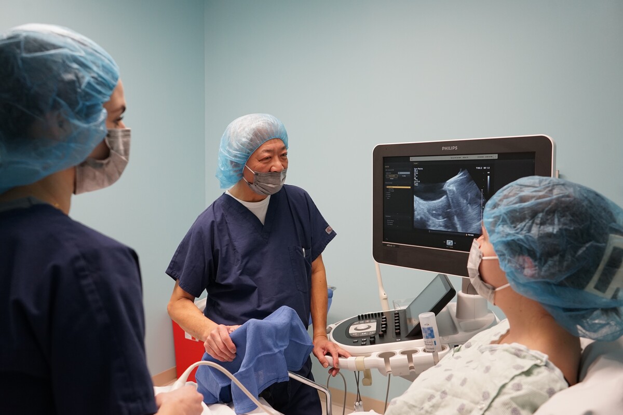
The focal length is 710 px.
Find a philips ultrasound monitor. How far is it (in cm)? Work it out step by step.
Pixel: (444, 195)
Edge pixels: (373, 240), (546, 136)
Span in the image = √((546 − 373)² + (240 − 136)²) = 202 px
Real span ≈ 51.9 cm
Depth = focal length × real span / span in the image = 710 × 51.9 / 202 = 182.4 cm
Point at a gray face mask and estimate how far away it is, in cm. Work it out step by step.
Pixel: (106, 166)
Edge pixels: (77, 194), (130, 128)
Span in the image = √((130 − 77)² + (194 − 128)²) = 85 px
Real span ≈ 14.7 cm
Depth = focal length × real span / span in the image = 710 × 14.7 / 85 = 122.8 cm
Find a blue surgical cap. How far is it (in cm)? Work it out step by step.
Pixel: (245, 143)
Edge pixels: (216, 176), (271, 115)
Span in the image = √((271 − 216)² + (176 − 115)²) = 82 px
Real span ≈ 22.7 cm
Depth = focal length × real span / span in the image = 710 × 22.7 / 82 = 196.5 cm
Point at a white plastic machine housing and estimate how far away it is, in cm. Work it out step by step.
Pixel: (407, 348)
Edge pixels: (330, 363), (497, 320)
Span in the image = √((497 − 330)² + (363 − 320)²) = 172 px
Real span ≈ 42.8 cm
Depth = focal length × real span / span in the image = 710 × 42.8 / 172 = 176.7 cm
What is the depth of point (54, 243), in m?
1.11
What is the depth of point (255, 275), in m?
1.87
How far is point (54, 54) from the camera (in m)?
1.14
